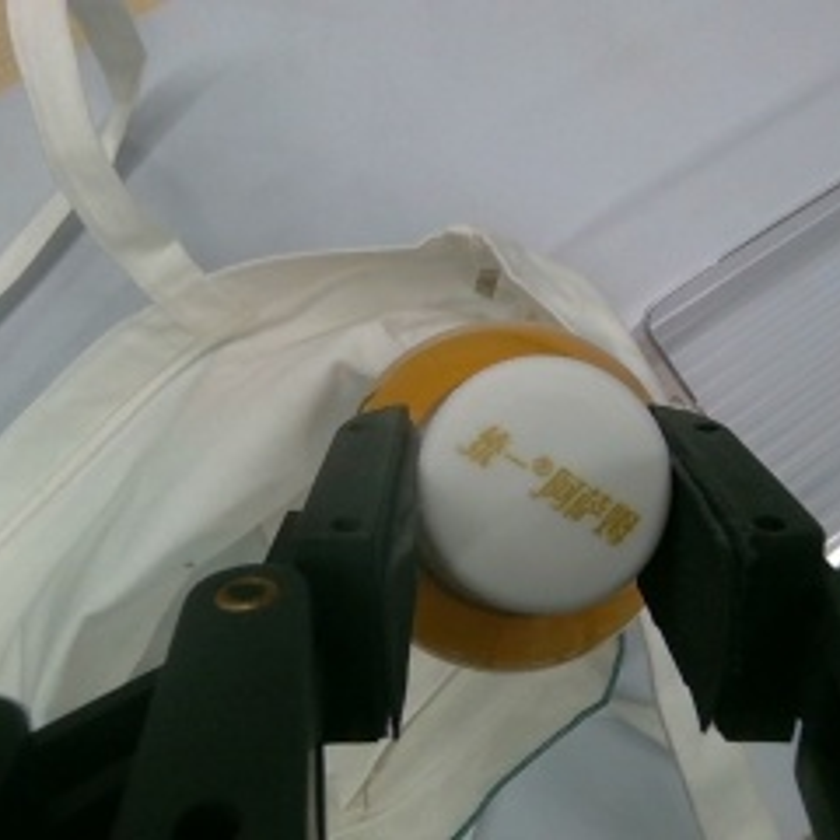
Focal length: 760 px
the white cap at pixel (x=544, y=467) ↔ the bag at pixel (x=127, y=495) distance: 223 millimeters
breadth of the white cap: 29 millimeters
